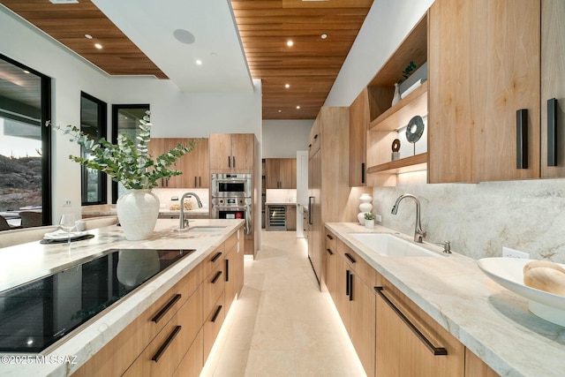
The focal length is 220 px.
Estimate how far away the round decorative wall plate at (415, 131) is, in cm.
175.0
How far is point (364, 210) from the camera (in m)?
2.535
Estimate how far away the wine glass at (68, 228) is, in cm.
142.9
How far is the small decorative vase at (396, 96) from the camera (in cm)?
183.5
